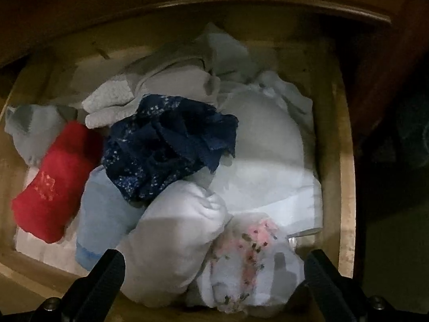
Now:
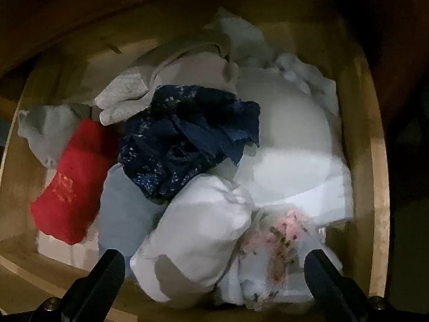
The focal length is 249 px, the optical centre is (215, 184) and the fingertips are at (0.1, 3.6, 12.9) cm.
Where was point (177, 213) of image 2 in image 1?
[155, 216]
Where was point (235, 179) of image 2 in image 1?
[210, 187]
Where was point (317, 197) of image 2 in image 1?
[288, 208]
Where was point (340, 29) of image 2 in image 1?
[322, 50]
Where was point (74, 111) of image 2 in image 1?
[60, 113]
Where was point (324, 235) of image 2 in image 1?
[294, 244]
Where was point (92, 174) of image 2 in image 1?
[75, 174]
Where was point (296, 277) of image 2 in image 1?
[265, 282]
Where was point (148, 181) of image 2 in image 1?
[129, 184]
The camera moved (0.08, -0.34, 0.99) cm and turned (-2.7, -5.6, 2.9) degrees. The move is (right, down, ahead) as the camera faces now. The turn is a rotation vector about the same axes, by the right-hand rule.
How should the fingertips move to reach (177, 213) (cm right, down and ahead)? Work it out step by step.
Same point in image 1: (155, 216)
Lens distortion: small
Without the rotation = (155, 216) rotated by (2.7, 5.6, -2.9) degrees = (182, 206)
Disparity in y = 206 − 213 = -7 px, too small to triangulate
Depth ≈ 15.3 cm
Right of the camera = (x − centre x) × depth ÷ focal length = (177 − 215) × 15.3 ÷ 249 = -2.3 cm
Down from the camera = (y − centre y) × depth ÷ focal length = (213 − 184) × 15.3 ÷ 249 = 1.8 cm
From the fingertips = (right, down, depth) − fingertips = (-2.3, 1.8, 15.3) − (0.1, 3.6, 12.9) = (-2.4, -1.8, 2.4) cm
Between the fingers? no
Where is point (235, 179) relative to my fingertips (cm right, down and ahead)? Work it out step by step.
Same point in image 1: (210, 187)
Lens distortion: small
Without the rotation = (210, 187) rotated by (2.7, 5.6, -2.9) degrees = (234, 175)
Disparity in y = 175 − 179 = -4 px, too small to triangulate
Depth ≈ 16.7 cm
Right of the camera = (x − centre x) × depth ÷ focal length = (235 − 215) × 16.7 ÷ 249 = 1.3 cm
Down from the camera = (y − centre y) × depth ÷ focal length = (179 − 184) × 16.7 ÷ 249 = -0.3 cm
From the fingertips = (right, down, depth) − fingertips = (1.3, -0.3, 16.7) − (0.1, 3.6, 12.9) = (1.2, -3.9, 3.8) cm
Between the fingers? no
